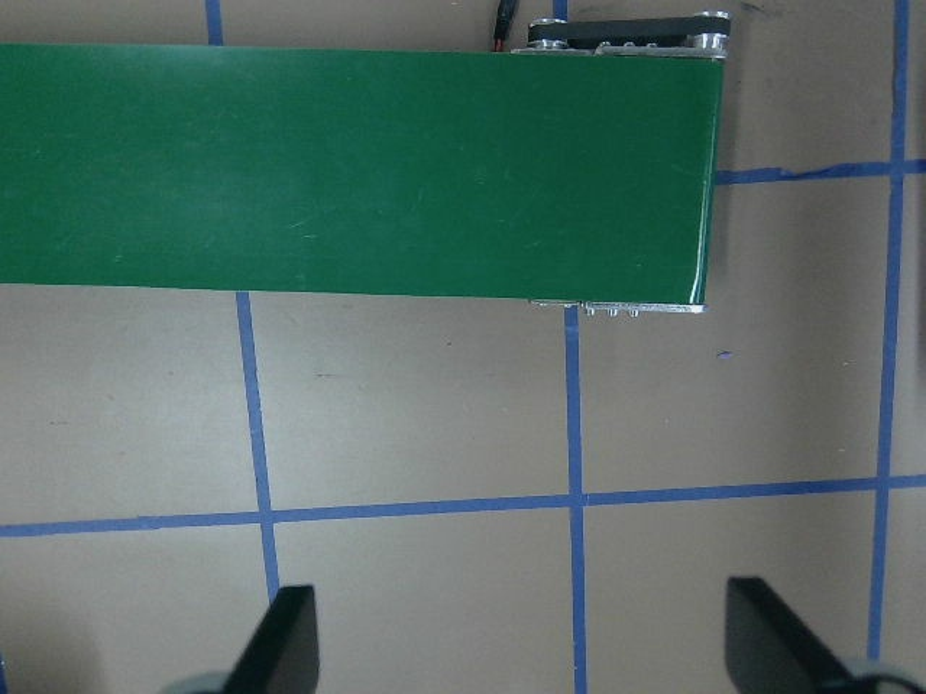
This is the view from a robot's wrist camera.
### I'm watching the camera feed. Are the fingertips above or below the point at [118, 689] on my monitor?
Above.

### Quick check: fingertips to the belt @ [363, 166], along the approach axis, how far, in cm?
About 27.5 centimeters.

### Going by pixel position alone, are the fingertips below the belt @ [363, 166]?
Yes.

